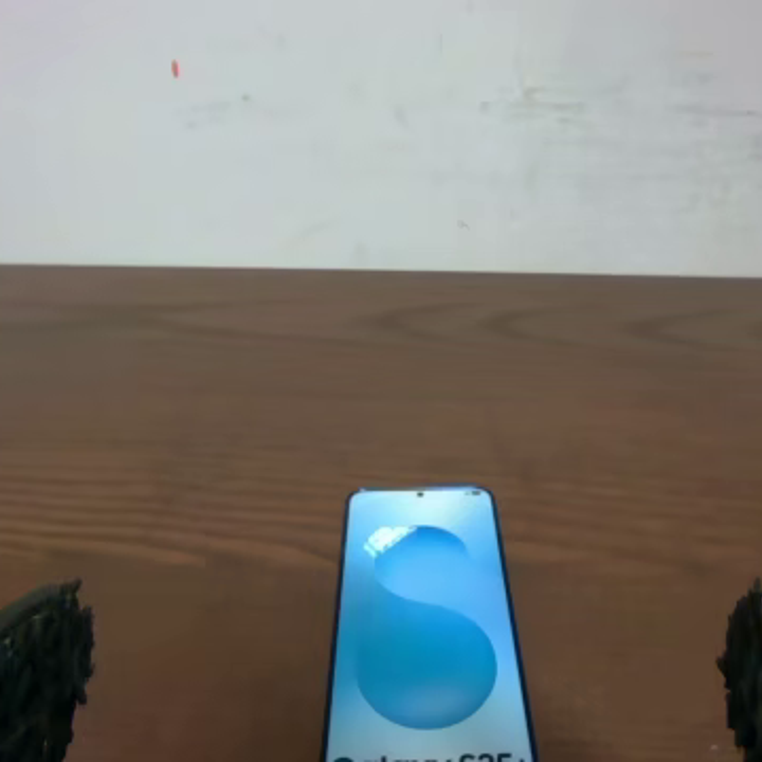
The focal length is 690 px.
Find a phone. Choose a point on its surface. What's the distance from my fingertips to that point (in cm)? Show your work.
Where the fingertips would meet: at (407, 625), depth ≈ 9.5 cm
Phone: at (424, 669), depth ≈ 26.5 cm
Ahead = object depth − fingertip depth = 26.5 − 9.5 = 17.0 cm
Right of the fingertips ≈ 0.5 cm
Down from the fingertips ≈ 7.7 cm
Distance = √(ahead² + right² + down²) = √(17.0² + 0.5² + 7.7²) = 18.7 cm
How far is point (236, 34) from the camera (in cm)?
50.7
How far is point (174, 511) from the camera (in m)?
0.350
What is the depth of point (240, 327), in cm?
51.8
